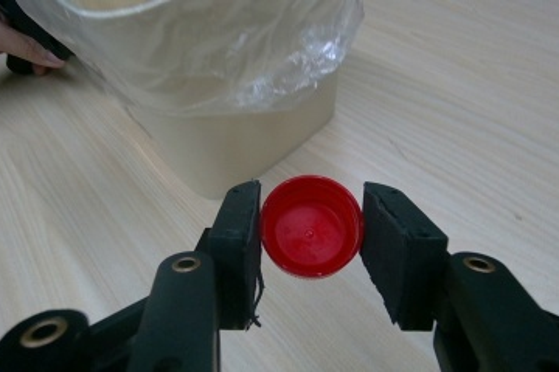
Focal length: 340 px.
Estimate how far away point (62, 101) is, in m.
0.332
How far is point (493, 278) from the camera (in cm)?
6.4
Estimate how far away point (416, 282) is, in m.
0.074
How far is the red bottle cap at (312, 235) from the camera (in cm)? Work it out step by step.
True size ≈ 2.8 cm
Edges: (312, 175), (312, 276)
Size in the image = 276 − 175 = 101 px
Distance from the camera = focal length × true size / size in the image = 340 × 2.8 / 101 = 9.4 cm
